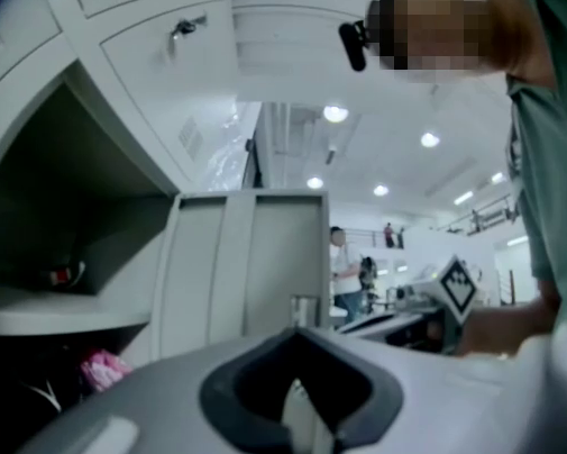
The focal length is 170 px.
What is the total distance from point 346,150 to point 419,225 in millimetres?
5069

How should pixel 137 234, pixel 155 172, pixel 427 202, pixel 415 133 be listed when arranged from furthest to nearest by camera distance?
pixel 427 202 > pixel 415 133 > pixel 137 234 > pixel 155 172

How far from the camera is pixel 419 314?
0.14 meters

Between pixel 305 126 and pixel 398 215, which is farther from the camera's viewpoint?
pixel 398 215

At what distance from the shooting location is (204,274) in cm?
21.7

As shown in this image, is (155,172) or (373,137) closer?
(155,172)

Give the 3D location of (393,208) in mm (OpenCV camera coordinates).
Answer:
(4992, -940, 6857)

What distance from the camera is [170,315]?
20.1cm

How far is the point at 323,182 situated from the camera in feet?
20.39

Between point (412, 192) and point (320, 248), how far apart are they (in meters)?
7.78

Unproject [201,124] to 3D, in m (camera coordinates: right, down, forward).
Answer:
(-0.165, -0.208, 0.302)

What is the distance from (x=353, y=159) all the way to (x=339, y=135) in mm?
1026

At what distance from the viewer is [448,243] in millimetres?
4832

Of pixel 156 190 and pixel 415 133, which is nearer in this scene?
pixel 156 190

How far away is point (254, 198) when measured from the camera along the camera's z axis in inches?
9.79

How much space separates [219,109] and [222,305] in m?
0.43

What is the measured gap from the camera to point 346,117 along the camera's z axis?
3.72m

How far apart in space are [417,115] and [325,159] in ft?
13.94

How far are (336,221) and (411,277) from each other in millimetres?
3821

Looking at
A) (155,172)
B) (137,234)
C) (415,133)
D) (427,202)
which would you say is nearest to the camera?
(155,172)

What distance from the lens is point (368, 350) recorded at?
2.32 inches

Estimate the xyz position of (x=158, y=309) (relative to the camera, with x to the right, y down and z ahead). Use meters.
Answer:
(-0.189, 0.118, 0.205)

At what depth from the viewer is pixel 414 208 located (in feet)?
21.23
